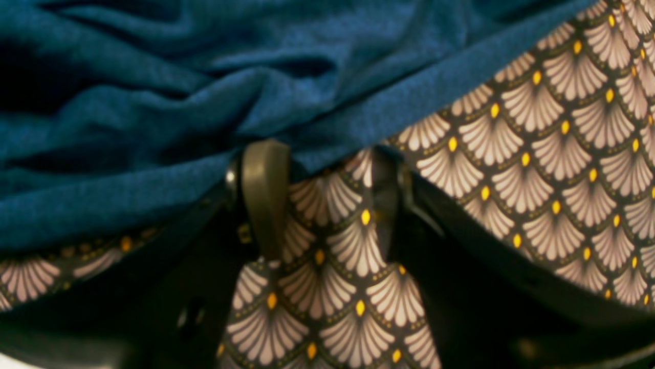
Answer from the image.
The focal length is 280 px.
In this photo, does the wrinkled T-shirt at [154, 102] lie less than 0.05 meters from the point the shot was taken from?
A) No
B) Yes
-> A)
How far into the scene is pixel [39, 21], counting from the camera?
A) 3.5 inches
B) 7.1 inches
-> A)
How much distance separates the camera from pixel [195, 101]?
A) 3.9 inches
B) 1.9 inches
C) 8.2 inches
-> A)
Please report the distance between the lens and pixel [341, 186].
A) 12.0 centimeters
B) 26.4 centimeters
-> A)
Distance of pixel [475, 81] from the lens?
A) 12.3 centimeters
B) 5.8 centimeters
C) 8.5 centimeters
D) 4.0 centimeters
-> A)
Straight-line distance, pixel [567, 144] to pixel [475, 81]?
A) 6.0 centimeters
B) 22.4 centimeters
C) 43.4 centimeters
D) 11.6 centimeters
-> A)
